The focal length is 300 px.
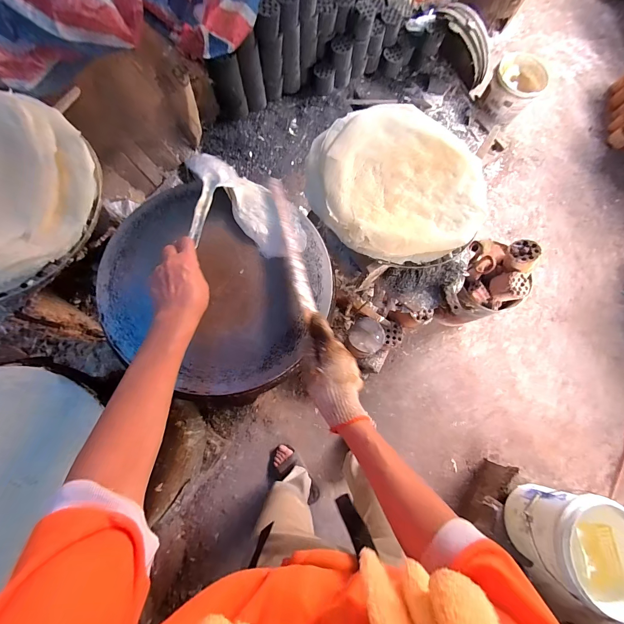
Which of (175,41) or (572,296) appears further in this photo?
(572,296)

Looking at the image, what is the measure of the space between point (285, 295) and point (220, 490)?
3.374 ft

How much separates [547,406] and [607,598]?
0.74 meters

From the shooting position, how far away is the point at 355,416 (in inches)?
15.07

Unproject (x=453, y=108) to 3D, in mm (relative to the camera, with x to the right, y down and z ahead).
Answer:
(721, -1040, 1530)

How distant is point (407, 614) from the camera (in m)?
0.20

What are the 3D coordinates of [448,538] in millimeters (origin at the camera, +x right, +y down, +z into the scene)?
(136, 226, 299)

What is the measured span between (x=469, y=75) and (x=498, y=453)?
1.78 meters

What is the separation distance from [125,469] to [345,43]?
67.79 inches

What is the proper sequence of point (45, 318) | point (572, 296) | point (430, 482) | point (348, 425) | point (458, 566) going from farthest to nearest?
point (572, 296), point (430, 482), point (45, 318), point (348, 425), point (458, 566)

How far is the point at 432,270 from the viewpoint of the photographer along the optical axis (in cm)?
74.3

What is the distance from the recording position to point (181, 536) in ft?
3.61

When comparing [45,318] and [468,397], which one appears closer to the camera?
[45,318]

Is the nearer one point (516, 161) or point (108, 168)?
point (108, 168)

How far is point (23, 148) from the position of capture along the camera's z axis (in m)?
0.49

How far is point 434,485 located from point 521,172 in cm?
165.8

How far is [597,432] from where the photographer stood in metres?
1.33

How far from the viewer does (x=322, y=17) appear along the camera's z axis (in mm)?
1264

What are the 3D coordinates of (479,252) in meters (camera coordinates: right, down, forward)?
(0.558, -0.196, 0.998)

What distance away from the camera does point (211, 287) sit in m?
0.48

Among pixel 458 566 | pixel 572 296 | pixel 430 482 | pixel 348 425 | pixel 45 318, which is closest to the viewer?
pixel 458 566

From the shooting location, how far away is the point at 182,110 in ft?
3.93

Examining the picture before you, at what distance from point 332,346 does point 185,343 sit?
0.19 metres
